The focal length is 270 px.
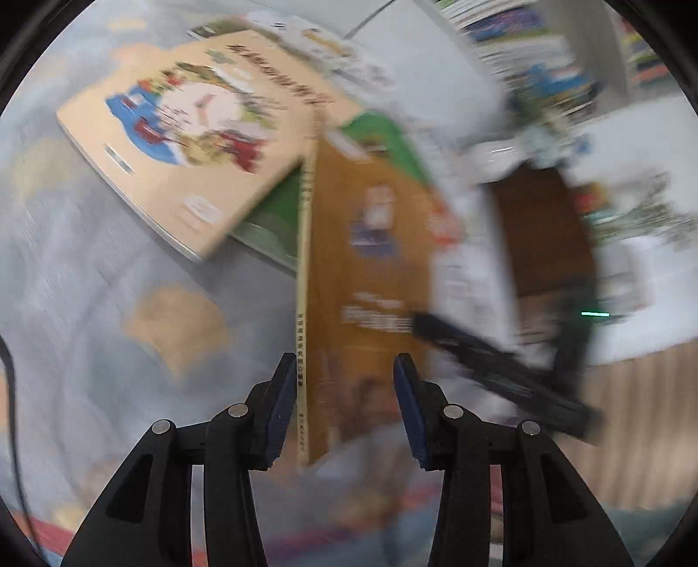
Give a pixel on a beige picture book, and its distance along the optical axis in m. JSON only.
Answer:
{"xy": [183, 131], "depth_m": 0.140}

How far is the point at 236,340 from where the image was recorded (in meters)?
0.145

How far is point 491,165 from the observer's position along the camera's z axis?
0.473 m

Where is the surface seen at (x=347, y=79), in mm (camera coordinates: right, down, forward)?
(1, -272, 267)

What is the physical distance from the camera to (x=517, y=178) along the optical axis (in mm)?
526

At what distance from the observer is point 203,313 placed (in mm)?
135

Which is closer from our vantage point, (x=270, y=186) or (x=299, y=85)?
(x=270, y=186)

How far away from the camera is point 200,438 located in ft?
0.213

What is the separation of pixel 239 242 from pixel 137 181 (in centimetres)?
8.1

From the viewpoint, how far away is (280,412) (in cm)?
8.3

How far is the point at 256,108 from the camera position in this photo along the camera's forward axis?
0.182 m

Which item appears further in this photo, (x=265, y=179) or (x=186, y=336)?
(x=265, y=179)

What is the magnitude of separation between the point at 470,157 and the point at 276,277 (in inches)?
21.37

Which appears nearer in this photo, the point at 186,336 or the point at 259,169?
the point at 186,336

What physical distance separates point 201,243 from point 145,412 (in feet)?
0.335

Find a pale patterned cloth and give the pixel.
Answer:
(87,261)

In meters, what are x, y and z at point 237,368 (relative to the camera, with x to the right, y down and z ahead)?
(-0.063, 0.045, 0.142)

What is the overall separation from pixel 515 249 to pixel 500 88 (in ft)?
1.198

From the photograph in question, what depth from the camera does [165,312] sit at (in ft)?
0.397
